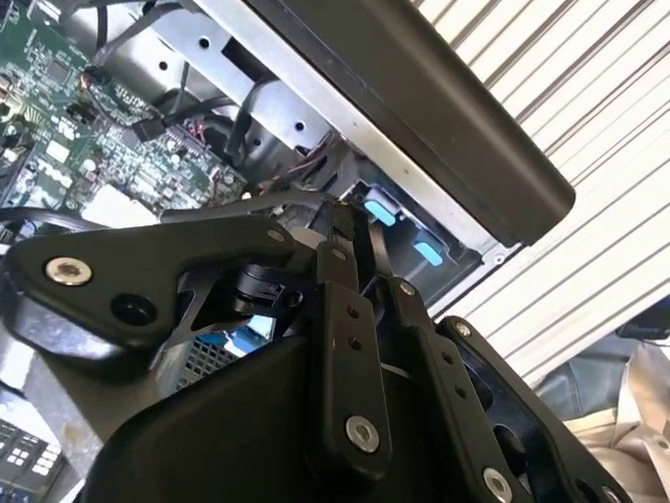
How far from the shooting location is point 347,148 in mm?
225

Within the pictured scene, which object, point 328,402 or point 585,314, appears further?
point 585,314

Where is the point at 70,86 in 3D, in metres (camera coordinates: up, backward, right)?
(0.114, -0.284, -0.183)

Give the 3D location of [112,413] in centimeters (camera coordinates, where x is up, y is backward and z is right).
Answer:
(-2.4, -6.2, -3.3)

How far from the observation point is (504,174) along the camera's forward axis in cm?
16.7

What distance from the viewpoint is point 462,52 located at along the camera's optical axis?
0.977 feet

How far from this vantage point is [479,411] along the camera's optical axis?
8.1 centimetres

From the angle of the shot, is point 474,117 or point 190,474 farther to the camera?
point 474,117

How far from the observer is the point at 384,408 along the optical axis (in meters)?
0.07

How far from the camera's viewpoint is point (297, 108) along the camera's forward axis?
221 mm

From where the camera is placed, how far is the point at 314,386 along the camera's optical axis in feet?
0.24

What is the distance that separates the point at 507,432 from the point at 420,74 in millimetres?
118

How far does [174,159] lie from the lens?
0.31 meters

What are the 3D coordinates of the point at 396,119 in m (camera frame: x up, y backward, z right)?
(0.049, -0.156, 0.024)

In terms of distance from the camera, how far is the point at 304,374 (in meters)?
0.08

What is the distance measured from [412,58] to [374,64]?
0.046 feet

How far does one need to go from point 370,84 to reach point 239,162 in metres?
0.19

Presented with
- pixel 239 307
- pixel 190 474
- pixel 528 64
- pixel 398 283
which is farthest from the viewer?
pixel 528 64

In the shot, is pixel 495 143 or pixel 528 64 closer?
pixel 495 143

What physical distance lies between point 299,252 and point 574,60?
301mm

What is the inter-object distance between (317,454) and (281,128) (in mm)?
193

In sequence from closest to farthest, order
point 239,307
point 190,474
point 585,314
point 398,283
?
1. point 190,474
2. point 239,307
3. point 398,283
4. point 585,314

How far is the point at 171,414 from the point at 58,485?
1.300ft
